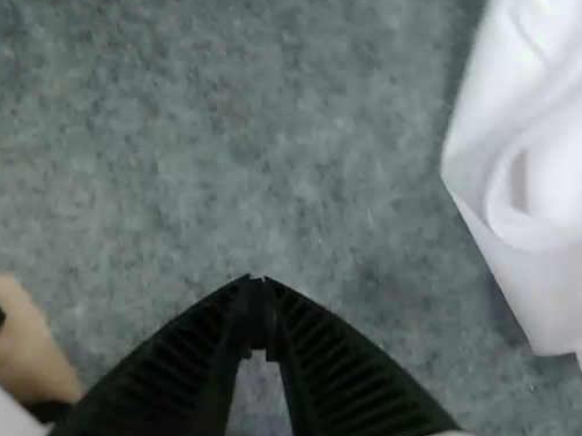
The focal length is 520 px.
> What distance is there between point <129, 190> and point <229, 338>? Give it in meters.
0.065 m
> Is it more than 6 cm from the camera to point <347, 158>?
yes
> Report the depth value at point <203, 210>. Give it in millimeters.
157 mm
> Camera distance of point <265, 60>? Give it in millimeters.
138 mm
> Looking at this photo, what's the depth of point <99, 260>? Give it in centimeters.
16.4 cm
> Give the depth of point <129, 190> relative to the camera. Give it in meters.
0.154 m
